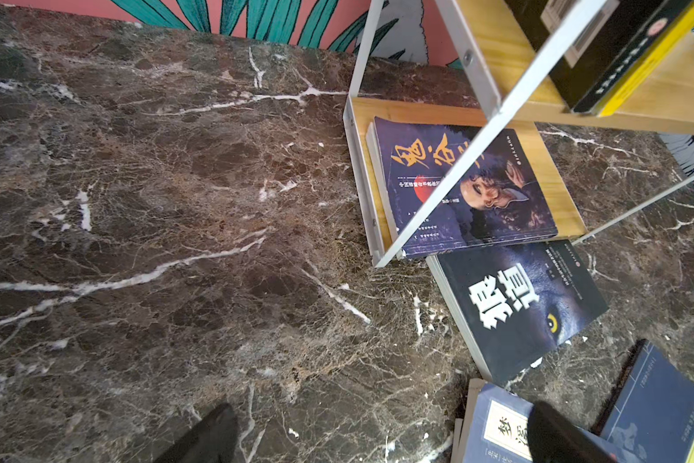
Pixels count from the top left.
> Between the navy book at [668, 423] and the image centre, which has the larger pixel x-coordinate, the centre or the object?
the object
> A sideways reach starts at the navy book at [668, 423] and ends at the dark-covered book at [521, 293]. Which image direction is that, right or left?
left
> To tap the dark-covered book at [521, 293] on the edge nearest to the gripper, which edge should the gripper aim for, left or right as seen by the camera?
left
